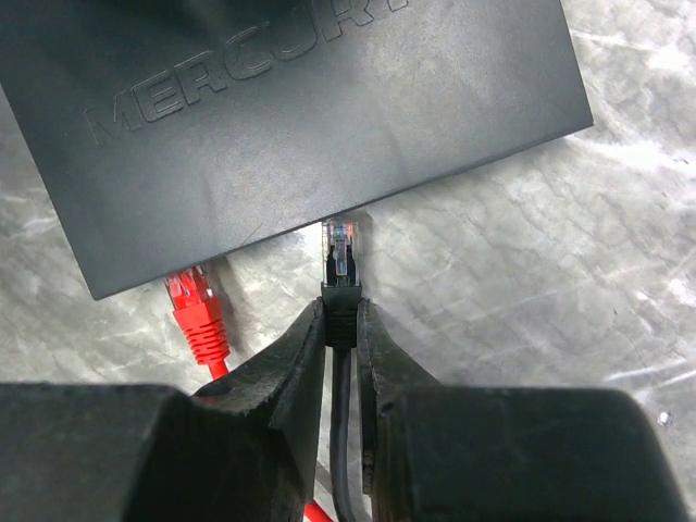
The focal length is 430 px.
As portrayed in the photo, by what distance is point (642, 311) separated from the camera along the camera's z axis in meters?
0.135

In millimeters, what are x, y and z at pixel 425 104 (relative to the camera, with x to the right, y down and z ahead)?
(18, -40, 111)

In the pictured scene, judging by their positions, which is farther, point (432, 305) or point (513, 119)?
point (432, 305)

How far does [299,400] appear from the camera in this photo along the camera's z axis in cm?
8.1

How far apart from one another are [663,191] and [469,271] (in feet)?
0.204

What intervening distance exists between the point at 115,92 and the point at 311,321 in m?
0.089

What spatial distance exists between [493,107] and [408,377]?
7.1 cm

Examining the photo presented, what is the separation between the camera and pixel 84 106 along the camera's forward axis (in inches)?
5.05

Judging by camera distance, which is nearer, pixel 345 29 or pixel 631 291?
pixel 345 29

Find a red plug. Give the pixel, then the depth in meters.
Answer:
[196,310], 0.148 meters

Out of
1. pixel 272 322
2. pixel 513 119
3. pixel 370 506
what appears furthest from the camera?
pixel 272 322

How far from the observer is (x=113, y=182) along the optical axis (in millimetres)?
132

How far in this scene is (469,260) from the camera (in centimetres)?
14.2

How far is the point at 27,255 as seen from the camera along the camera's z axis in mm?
174

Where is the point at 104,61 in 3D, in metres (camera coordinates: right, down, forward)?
(-0.074, -0.058, 0.124)

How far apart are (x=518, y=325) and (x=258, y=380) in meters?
0.096

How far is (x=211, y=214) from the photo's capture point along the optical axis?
0.128 m

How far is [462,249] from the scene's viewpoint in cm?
14.2
